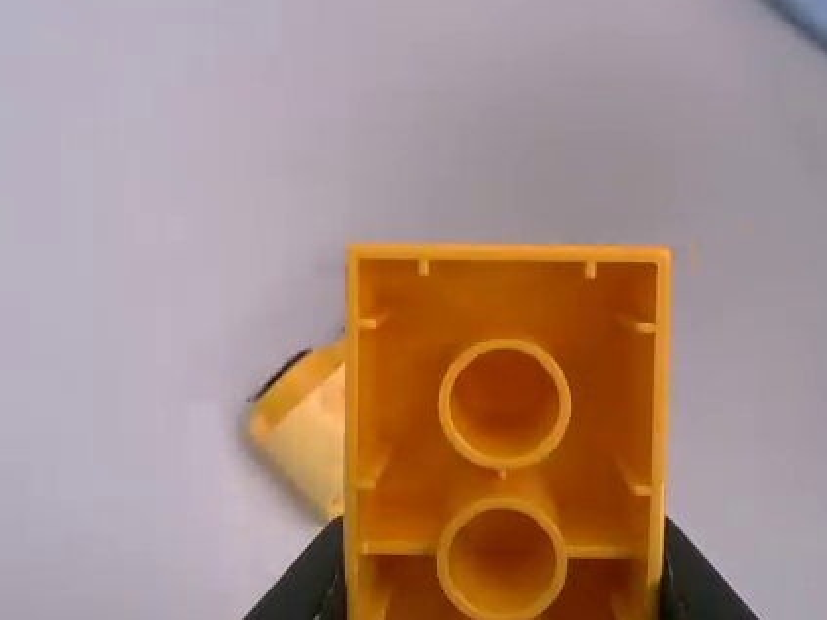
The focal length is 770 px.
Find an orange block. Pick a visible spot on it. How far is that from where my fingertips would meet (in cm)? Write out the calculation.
Where the fingertips would meet: pixel (491, 561), depth ≈ 9.5 cm
Orange block: pixel (507, 432), depth ≈ 7.7 cm
Ahead = object depth - fingertip depth = 7.7 - 9.5 = -1.8 cm
Right of the fingertips ≈ 0.1 cm
Down from the fingertips ≈ -2.0 cm
Total distance = √(ahead² + right² + down²) = √((-1.8)² + 0.1² + (-2.0)²) = 2.7 cm
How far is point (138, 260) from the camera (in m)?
0.291
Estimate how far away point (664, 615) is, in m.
0.073
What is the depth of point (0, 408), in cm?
25.3
